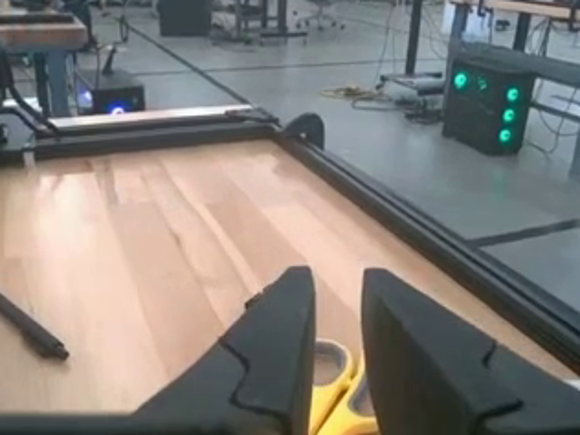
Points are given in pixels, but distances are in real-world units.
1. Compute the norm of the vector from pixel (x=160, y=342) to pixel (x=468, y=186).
281.1 cm
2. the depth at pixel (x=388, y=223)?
58.4 cm
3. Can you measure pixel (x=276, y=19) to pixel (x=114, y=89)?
244.8 cm
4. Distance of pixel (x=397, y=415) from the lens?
8.4 cm
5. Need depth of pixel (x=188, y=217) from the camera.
58.7 cm
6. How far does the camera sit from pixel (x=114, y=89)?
273.7 cm
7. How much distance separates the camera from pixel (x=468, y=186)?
302.5 cm
